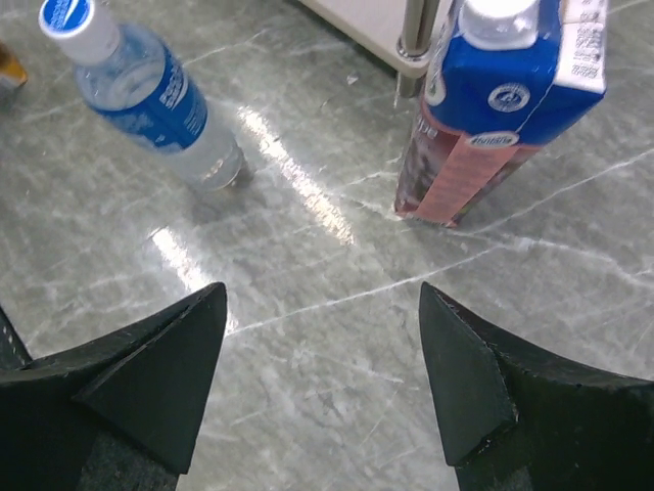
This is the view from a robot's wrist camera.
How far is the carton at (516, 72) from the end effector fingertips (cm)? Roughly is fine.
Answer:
The carton at (516, 72) is located 12 cm from the end effector's fingertips.
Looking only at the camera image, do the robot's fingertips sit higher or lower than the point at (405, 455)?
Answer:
The robot's fingertips are higher in the camera image.
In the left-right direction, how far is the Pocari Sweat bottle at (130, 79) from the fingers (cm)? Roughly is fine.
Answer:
In the left-right direction, the Pocari Sweat bottle at (130, 79) is displaced from the claw by 12 cm to the left.
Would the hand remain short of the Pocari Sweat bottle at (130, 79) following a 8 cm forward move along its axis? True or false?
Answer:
true
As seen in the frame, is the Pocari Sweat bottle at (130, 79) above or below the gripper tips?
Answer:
In the frame, the Pocari Sweat bottle at (130, 79) is above the gripper tips.
